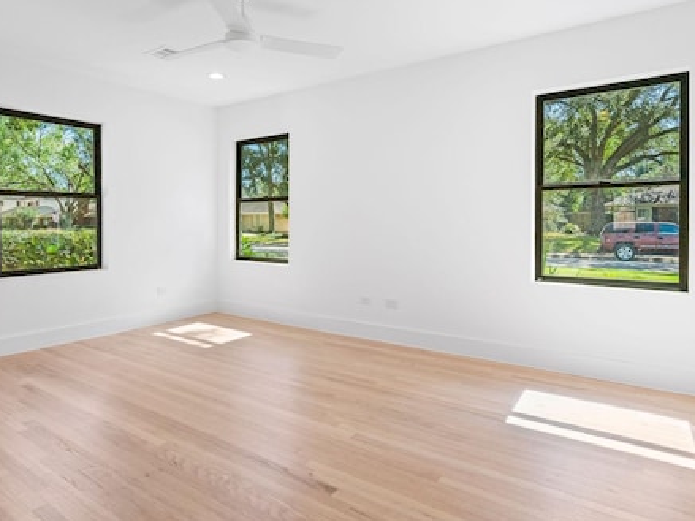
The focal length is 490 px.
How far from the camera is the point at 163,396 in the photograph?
334 cm

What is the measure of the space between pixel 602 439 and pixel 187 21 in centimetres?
383

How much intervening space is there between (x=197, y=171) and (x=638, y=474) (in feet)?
17.3

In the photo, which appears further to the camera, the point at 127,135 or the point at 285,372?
the point at 127,135

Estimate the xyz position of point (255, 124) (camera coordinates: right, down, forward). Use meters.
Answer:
(-1.13, -1.67, 5.84)

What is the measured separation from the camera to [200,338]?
4995 mm

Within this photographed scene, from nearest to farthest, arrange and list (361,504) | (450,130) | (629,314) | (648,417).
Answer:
(361,504) → (648,417) → (629,314) → (450,130)

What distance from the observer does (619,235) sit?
3.85 metres

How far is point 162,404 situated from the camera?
10.5 ft

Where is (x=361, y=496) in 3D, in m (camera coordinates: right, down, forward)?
(0.06, 1.03, 2.22)

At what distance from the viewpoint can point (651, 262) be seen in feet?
12.3

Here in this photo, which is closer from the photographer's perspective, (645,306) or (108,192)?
(645,306)

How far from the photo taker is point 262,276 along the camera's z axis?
19.4 ft

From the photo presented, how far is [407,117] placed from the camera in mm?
4666

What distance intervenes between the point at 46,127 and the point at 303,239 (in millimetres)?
2841

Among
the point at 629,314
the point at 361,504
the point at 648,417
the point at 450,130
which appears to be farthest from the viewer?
the point at 450,130

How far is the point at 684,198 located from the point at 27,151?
5.53 metres

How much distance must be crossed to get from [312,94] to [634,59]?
302 centimetres

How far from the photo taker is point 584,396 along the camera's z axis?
11.5 feet

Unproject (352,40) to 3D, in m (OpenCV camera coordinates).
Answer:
(0.03, -1.82, 3.94)

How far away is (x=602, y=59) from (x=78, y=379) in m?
4.63

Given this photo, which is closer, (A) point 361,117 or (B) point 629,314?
(B) point 629,314

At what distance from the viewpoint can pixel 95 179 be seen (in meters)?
5.02
